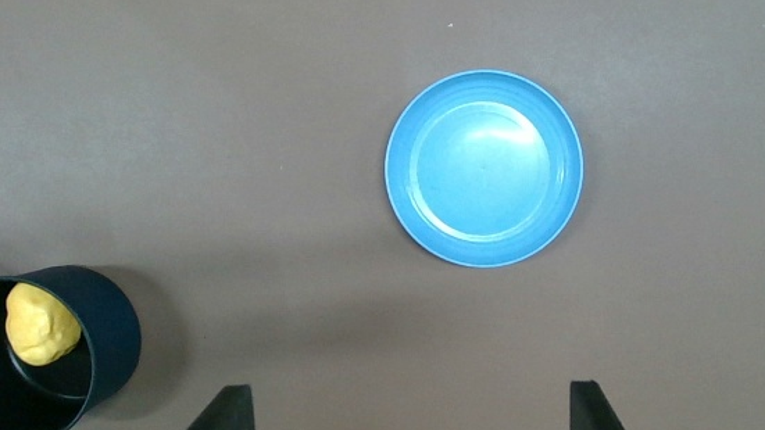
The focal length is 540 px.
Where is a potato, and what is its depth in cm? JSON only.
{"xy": [40, 325], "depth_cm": 53.8}
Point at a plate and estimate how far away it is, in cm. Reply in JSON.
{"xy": [486, 168], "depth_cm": 54.9}
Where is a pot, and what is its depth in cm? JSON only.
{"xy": [63, 355], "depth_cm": 56.4}
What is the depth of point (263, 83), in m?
0.562
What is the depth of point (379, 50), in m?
0.553
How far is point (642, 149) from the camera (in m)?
0.547
